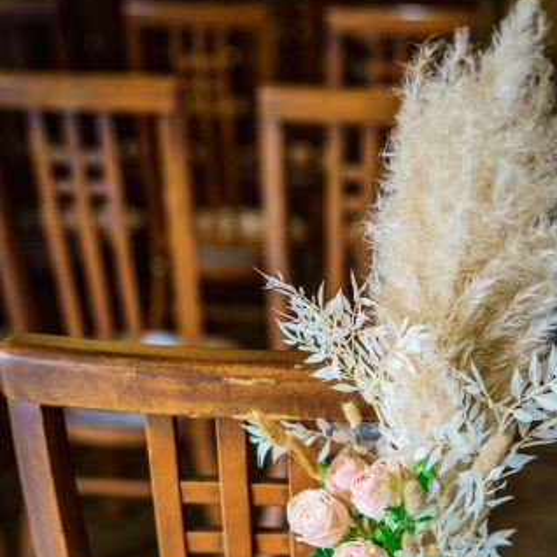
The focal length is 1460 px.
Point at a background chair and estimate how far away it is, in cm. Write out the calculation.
Location: (211, 119)
Endpoints: (197, 4), (239, 316)
Size in pixels = sqrt((239 - 197)**2 + (316 - 4)**2) = 315 px
True size ~ 66.1 cm
Distance = focal length * true size / size in pixels = 1460 * 66.1 / 315 = 306.4 cm
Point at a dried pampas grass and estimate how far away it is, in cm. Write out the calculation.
Location: (480, 204)
Endpoints: (487, 389), (519, 0)
Size in pixels = sqrt((519 - 487)**2 + (389 - 0)**2) = 390 px
True size ~ 29.9 cm
Distance = focal length * true size / size in pixels = 1460 * 29.9 / 390 = 111.9 cm
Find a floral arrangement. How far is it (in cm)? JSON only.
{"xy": [452, 393], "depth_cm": 114.6}
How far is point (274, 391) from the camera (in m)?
1.186
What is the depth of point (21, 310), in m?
2.230
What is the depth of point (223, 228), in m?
3.102
